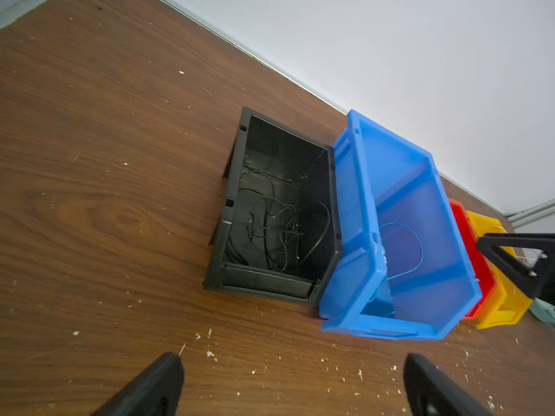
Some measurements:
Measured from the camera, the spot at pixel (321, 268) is 0.241 m away.
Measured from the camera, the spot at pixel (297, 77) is 0.523 m away.
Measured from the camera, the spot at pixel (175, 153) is 0.301 m away.
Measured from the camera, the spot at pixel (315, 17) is 0.447 m away.
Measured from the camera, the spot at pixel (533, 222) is 0.668 m away.
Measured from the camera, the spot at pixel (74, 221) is 0.222 m away.
